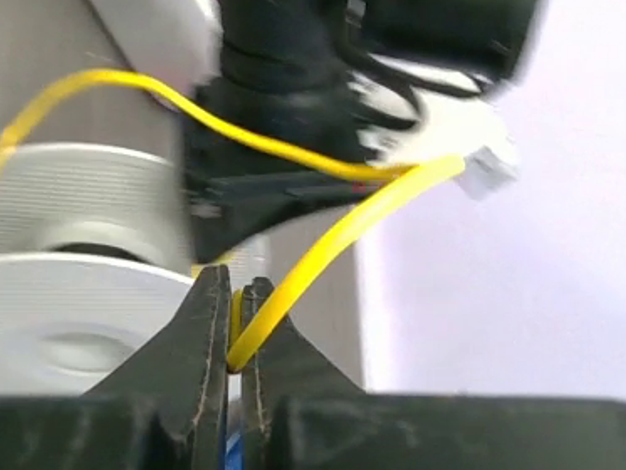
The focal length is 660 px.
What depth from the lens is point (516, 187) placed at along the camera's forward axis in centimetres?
75.1

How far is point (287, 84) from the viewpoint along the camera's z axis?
10.17 inches

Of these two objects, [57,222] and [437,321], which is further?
[437,321]

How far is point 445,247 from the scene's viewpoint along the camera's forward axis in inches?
31.35

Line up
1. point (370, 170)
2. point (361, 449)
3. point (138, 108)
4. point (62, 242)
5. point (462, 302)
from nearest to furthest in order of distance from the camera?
point (361, 449)
point (370, 170)
point (62, 242)
point (138, 108)
point (462, 302)

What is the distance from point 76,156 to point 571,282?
55.0cm

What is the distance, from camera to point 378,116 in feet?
0.994

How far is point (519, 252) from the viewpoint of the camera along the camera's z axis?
0.737 metres

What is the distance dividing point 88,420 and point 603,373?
0.709 meters

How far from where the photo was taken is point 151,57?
1.885 ft

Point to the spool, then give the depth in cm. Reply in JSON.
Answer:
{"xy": [44, 292], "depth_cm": 28.3}

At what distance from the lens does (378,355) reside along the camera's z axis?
82.7 centimetres

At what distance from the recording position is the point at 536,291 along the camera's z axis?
0.721 metres

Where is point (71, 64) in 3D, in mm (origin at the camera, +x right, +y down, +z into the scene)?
(-213, -151, 557)

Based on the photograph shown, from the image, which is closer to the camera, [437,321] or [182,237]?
[182,237]

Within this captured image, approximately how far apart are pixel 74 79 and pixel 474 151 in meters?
0.382

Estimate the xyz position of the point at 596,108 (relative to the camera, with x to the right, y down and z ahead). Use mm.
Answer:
(294, -133, 708)

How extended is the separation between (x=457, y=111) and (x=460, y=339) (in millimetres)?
507
